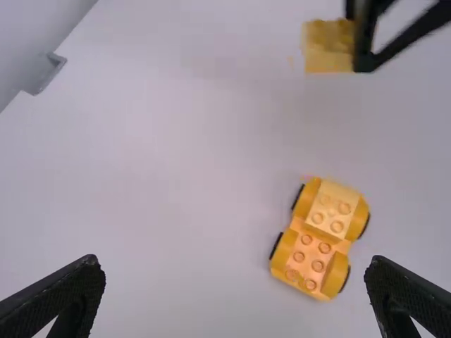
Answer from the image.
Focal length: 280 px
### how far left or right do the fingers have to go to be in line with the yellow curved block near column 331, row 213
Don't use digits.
seventy-eight millimetres to the right

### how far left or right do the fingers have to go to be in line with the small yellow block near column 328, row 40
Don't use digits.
sixty-one millimetres to the right

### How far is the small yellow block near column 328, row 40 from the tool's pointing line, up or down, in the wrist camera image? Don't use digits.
seventy-one millimetres up

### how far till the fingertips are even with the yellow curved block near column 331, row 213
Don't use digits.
one hundred ten millimetres

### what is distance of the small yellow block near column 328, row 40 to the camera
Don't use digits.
one hundred seventy-five millimetres

